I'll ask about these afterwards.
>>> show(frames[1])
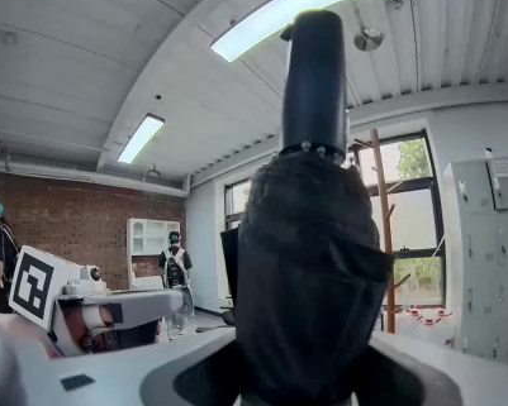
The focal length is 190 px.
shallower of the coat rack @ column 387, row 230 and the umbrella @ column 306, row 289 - The umbrella
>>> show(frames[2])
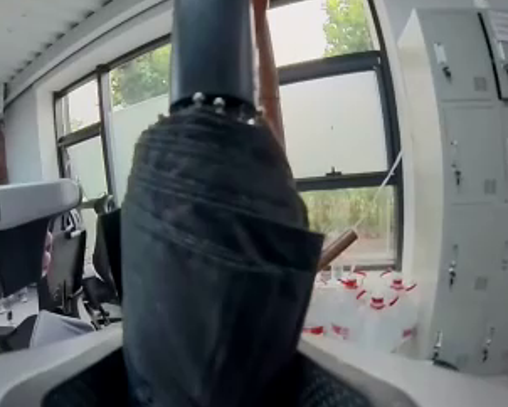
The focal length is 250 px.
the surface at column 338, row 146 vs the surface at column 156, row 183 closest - The surface at column 156, row 183
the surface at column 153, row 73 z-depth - 7.1 ft
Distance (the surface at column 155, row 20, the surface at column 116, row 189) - 5.6 ft
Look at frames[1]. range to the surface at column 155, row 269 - 11.8 ft
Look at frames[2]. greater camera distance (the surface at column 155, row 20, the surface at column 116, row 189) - The surface at column 116, row 189
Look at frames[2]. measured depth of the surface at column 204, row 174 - 0.2 ft
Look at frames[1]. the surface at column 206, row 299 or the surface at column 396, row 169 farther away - The surface at column 206, row 299
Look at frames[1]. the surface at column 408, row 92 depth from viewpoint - 5.5 ft
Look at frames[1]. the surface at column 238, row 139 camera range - 9.9 ft
